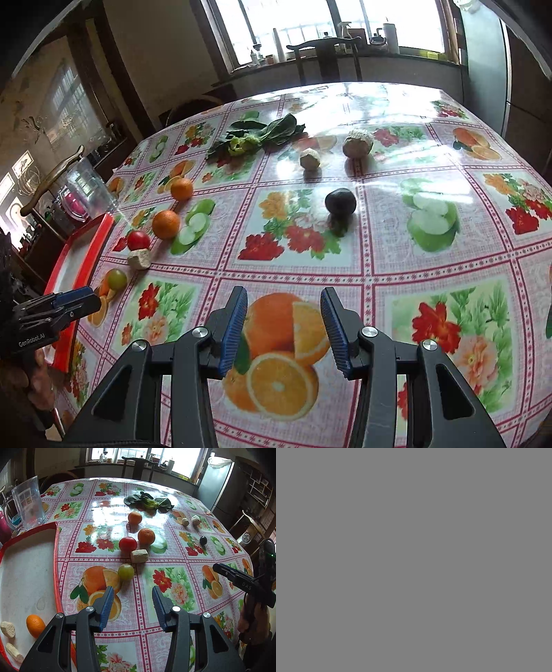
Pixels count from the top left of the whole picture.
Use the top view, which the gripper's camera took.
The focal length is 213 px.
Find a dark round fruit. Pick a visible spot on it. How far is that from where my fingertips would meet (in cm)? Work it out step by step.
Where the fingertips would meet: at (283, 296), depth: about 12.9 cm
Dark round fruit: at (339, 202), depth: about 17.6 cm
Ahead = object depth - fingertip depth = 17.6 - 12.9 = 4.7 cm
Right of the fingertips: about 4.9 cm
Down from the fingertips: about -6.7 cm
Distance = sqrt(ahead^2 + right^2 + down^2) = sqrt(4.7^2 + 4.9^2 + (-6.7)^2) = 9.5 cm
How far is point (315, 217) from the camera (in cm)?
19.6
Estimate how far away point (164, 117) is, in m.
1.491
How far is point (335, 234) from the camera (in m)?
0.178
